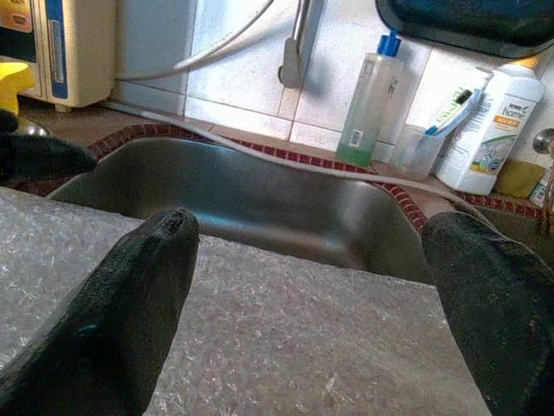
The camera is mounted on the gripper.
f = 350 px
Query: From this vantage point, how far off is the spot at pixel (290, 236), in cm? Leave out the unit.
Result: 57.5
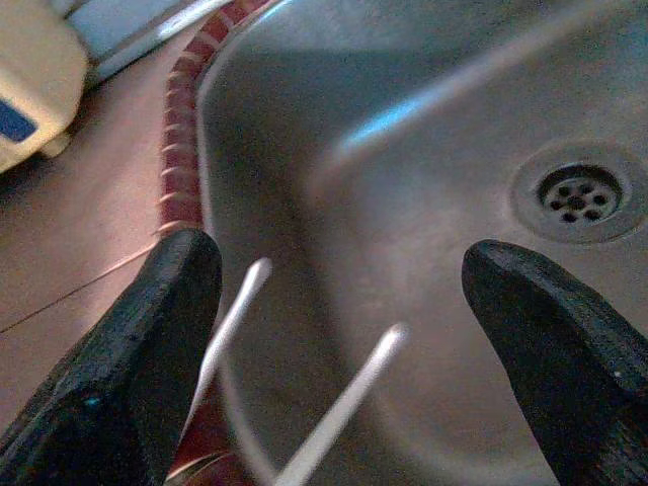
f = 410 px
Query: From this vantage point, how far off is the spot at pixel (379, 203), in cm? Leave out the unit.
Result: 32.5
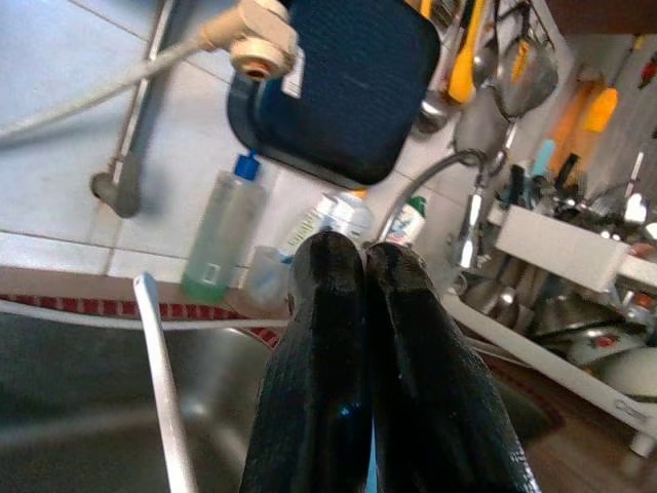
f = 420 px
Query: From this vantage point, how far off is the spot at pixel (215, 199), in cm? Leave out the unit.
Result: 50.4
